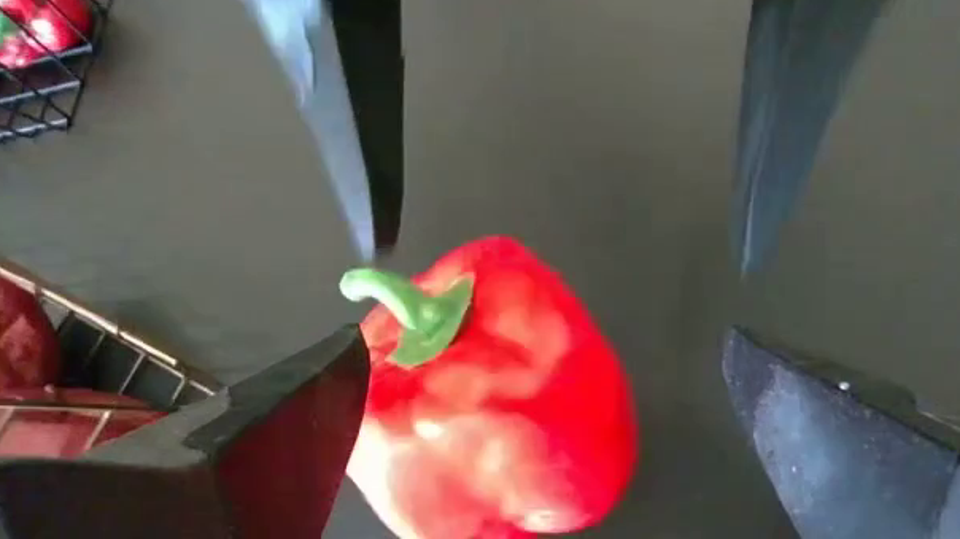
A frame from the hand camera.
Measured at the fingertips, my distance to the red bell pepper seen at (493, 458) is 2.7 cm.
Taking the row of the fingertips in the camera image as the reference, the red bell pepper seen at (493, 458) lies below it.
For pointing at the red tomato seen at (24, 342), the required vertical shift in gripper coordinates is down.
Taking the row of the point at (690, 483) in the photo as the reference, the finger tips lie above it.
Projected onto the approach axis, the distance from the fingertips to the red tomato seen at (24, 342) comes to 8.5 cm.
